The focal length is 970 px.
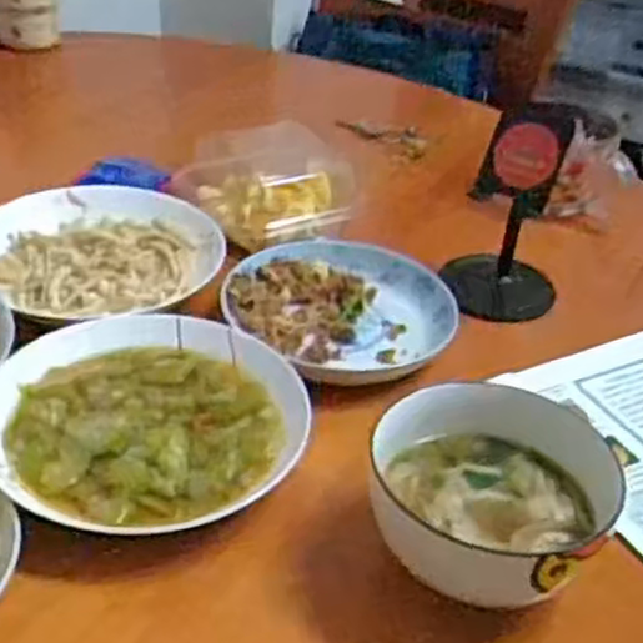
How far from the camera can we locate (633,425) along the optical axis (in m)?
0.689

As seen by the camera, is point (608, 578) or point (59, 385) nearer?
point (608, 578)

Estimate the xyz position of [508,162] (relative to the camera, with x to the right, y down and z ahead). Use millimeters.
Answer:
(149, -126, 780)

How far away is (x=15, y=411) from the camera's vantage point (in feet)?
2.012

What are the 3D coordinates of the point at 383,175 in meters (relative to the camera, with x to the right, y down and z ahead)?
(0.072, -0.170, 1.130)

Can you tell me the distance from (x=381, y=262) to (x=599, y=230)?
0.818 feet

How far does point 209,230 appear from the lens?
81.6cm

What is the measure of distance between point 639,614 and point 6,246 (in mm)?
548

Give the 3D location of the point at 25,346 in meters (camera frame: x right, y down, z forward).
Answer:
(-0.200, 0.017, 0.645)

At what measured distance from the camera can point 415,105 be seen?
111.1 cm

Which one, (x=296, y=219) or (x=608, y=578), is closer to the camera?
(x=608, y=578)

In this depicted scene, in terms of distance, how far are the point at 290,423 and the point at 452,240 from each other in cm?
45.5

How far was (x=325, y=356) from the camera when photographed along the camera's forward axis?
705 millimetres

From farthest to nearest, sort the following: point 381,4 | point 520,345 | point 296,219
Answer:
point 381,4 → point 520,345 → point 296,219

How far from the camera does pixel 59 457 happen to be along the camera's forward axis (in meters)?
0.585

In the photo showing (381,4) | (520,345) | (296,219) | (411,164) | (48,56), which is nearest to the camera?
(296,219)

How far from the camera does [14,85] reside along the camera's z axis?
4.152 feet

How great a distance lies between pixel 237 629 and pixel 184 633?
3.0 centimetres

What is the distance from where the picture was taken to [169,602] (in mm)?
538

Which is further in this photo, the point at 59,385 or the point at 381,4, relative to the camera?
the point at 381,4

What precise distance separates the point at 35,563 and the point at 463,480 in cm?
25.3

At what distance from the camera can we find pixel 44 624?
20.68 inches

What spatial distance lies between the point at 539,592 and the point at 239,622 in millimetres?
163
